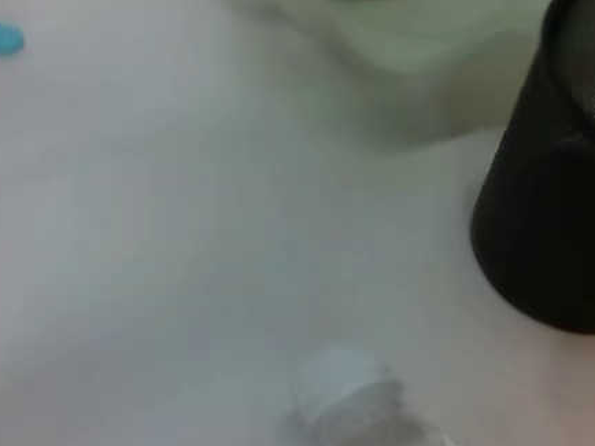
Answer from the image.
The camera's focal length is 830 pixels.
(1) The spot at [26, 255] is less than 0.2 m from camera, true? (Y/N)
Solution: N
(2) How far off is the spot at [26, 255] from the spot at [56, 398]? Answer in a sentence.
Solution: The distance separating the spot at [56, 398] and the spot at [26, 255] is roughly 0.061 m.
(3) Straight-line distance, the spot at [265, 341] to the spot at [324, 343]? Answer in a sentence.
Solution: The distance of the spot at [265, 341] from the spot at [324, 343] is about 0.022 m.
